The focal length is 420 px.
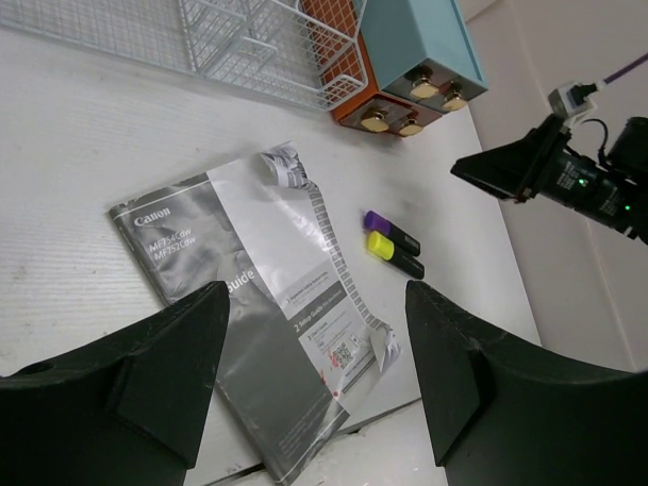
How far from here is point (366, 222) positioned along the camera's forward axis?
52.1cm

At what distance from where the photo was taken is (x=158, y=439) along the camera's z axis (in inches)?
3.56

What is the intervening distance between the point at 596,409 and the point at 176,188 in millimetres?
341

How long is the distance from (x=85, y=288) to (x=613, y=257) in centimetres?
81.3

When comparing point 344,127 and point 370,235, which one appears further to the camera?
point 344,127

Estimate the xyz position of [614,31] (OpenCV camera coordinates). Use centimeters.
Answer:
(52.4, -38.2, 73.6)

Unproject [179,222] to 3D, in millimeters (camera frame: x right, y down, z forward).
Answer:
(-117, -16, 339)

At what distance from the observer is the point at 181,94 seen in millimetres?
393

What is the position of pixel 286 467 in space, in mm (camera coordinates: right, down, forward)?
(-30, 180, 332)

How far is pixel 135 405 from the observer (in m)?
0.081

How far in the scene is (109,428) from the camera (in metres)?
0.071

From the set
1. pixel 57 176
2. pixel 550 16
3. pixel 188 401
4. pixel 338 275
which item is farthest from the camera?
pixel 550 16

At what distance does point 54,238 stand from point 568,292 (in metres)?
0.822

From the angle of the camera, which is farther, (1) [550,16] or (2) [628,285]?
(1) [550,16]

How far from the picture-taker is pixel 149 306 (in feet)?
1.026

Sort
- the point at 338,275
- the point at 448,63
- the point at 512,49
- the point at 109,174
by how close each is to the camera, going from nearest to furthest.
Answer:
the point at 109,174 < the point at 338,275 < the point at 448,63 < the point at 512,49

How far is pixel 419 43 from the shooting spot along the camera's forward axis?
1.484 feet

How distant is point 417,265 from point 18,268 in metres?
0.431

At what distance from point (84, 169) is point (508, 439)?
33.4cm

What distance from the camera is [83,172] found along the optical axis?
310mm

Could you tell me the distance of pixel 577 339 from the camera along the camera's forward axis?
767 mm

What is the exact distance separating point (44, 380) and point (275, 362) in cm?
30.4

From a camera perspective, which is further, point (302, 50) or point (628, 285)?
point (628, 285)
